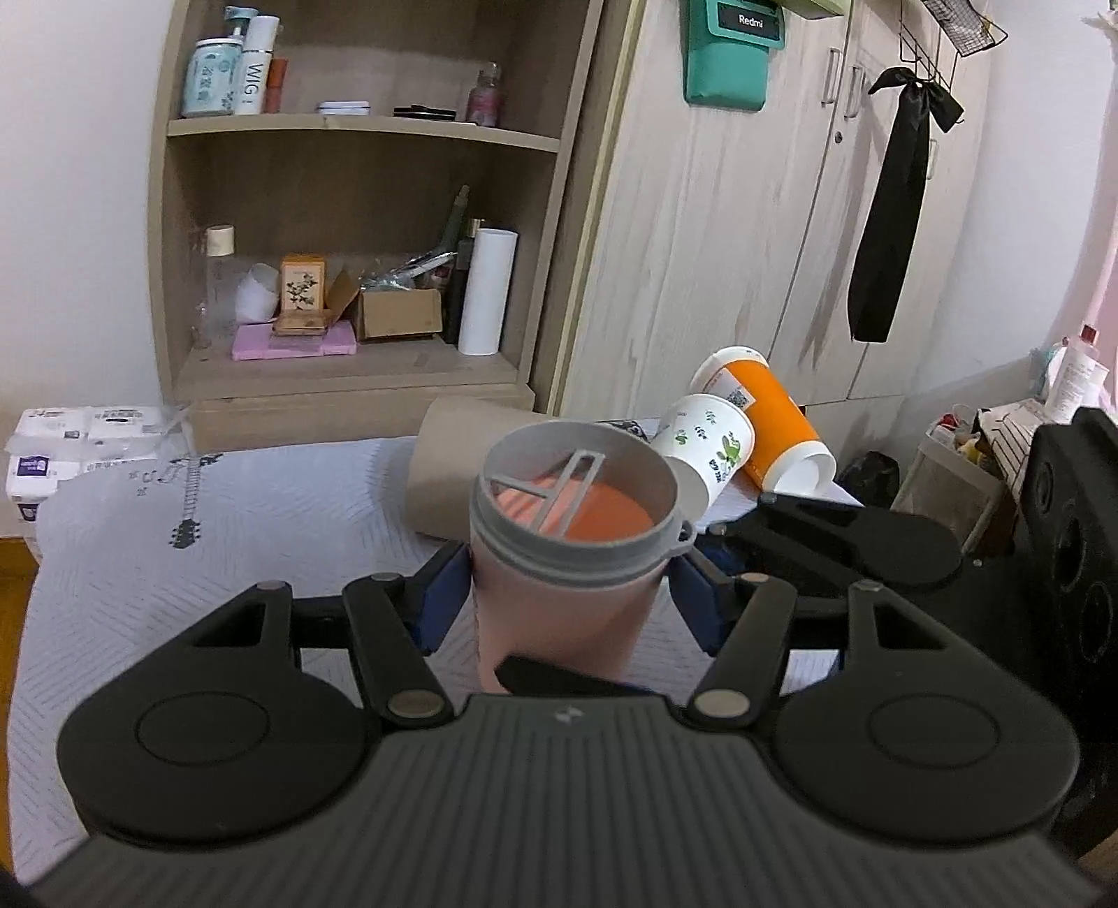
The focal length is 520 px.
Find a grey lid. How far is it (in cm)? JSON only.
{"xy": [607, 455], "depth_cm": 15.3}
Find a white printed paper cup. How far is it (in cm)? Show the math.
Location: (704, 436)
Edge pixels: (660, 422), (731, 477)
Size in the image = √((731 - 660)² + (477 - 422)²) = 90 px
Real size ≈ 6.1 cm
Distance from the camera = focal length · real size / size in the image = 520 · 6.1 / 90 = 35.2 cm
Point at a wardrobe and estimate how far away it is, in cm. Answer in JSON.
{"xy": [731, 218], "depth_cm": 65.8}
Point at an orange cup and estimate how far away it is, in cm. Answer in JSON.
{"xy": [789, 462], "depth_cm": 35.5}
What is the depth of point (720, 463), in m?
0.322
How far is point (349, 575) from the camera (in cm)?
23.7
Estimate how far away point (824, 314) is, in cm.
85.7
